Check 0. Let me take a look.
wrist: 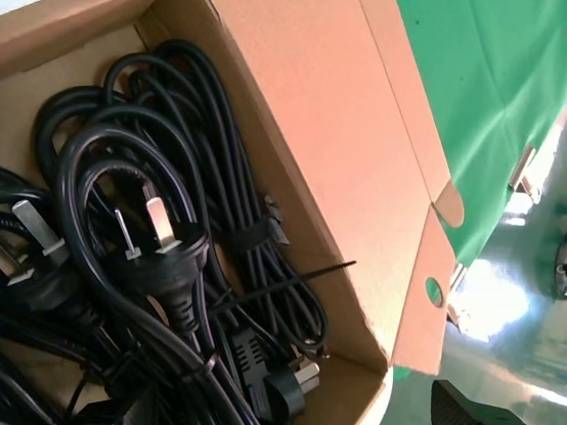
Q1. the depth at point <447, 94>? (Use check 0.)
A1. ~15.5 inches

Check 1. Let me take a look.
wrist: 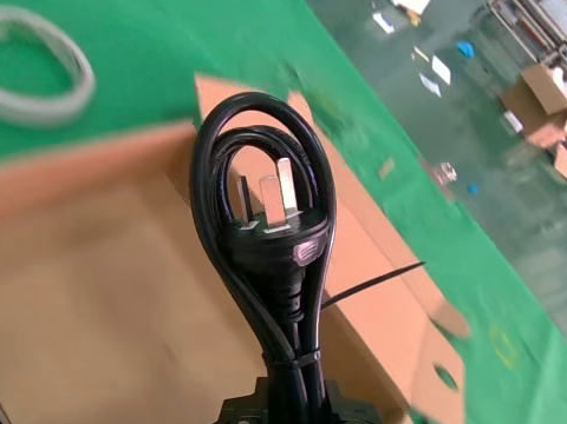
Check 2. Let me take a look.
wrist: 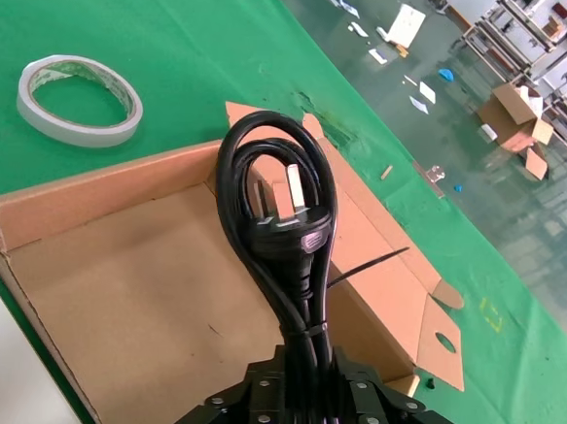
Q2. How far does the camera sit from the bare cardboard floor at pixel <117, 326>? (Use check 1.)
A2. ~10.3 inches

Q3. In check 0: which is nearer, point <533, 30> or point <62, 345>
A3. Point <62, 345>

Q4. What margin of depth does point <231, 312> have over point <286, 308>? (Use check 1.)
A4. ~7.4 inches

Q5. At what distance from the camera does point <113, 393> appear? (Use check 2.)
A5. ~8.5 inches

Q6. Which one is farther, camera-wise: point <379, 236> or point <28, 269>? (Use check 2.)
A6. Point <379, 236>

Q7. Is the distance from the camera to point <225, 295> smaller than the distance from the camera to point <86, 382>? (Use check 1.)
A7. No

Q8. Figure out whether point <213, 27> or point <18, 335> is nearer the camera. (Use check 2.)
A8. Point <18, 335>

